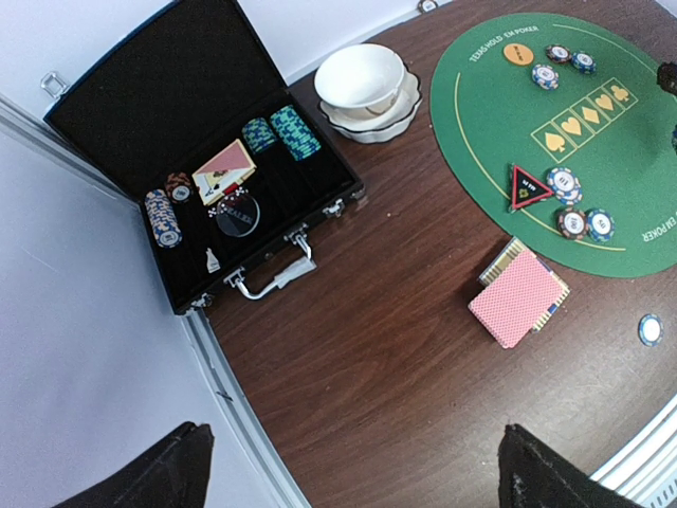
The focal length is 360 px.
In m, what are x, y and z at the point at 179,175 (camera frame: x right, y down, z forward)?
(-0.253, -0.135, 0.482)

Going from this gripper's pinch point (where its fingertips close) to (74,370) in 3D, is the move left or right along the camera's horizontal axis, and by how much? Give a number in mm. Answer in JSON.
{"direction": "left", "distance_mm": 263}

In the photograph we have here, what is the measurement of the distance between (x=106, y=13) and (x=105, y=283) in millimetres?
344

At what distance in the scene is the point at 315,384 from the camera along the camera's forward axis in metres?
0.404

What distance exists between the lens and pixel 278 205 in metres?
0.456

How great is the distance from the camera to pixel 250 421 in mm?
426

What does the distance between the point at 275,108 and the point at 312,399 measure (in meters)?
0.400

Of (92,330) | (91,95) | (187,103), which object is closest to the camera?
(92,330)

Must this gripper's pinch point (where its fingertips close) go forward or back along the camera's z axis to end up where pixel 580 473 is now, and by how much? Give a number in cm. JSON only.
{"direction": "back", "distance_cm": 3.3}

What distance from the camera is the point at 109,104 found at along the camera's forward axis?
37.0cm

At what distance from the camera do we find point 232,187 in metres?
0.471

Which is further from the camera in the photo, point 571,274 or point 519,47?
point 519,47

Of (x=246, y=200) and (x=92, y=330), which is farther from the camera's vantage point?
(x=246, y=200)

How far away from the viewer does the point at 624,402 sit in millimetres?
315

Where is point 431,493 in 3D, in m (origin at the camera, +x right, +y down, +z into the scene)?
(0.095, 0.261, 0.343)

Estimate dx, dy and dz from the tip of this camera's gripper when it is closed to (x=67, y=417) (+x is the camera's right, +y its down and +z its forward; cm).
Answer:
(-24.5, 7.9, 13.0)

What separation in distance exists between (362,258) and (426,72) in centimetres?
30.8

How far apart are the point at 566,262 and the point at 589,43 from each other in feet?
1.361

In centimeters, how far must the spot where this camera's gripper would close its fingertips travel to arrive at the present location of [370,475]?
33.2

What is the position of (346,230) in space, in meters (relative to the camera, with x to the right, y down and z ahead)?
(-0.002, -0.044, 0.444)

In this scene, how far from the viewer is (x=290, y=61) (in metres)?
0.530

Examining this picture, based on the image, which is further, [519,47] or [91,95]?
[519,47]

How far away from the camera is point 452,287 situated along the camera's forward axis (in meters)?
0.398

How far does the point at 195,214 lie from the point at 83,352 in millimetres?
259

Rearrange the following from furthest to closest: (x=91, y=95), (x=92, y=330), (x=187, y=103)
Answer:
(x=187, y=103), (x=91, y=95), (x=92, y=330)

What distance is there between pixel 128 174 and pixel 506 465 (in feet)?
1.847

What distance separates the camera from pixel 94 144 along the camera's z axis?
1.301 feet
